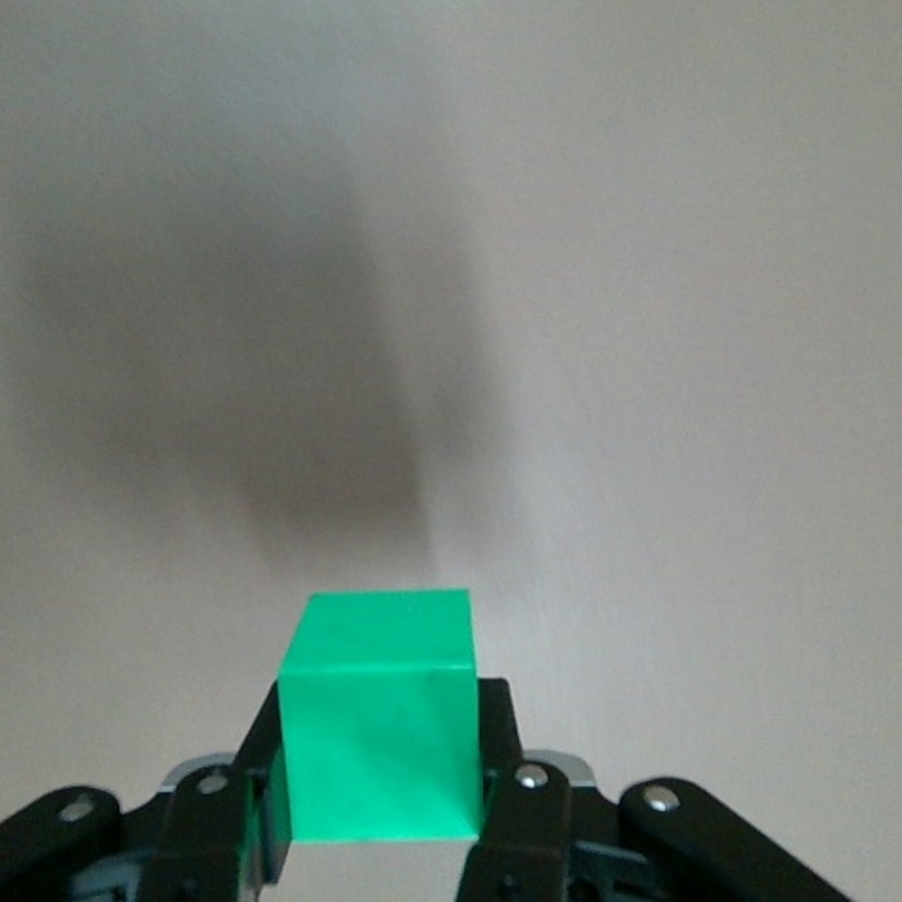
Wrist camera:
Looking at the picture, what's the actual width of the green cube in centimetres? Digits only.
3.3
